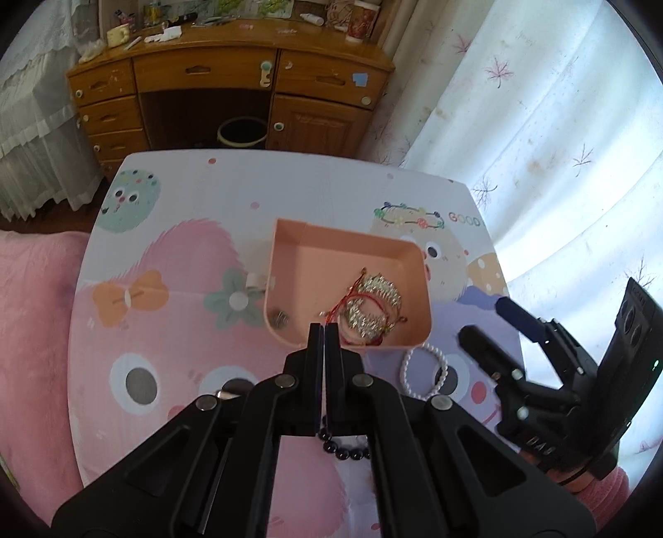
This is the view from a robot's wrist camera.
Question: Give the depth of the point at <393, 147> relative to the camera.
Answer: 64.7 centimetres.

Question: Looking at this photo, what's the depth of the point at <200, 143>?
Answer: Close to 111.3 centimetres.

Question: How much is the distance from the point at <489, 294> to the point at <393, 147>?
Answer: About 47.9 centimetres, straight-line.

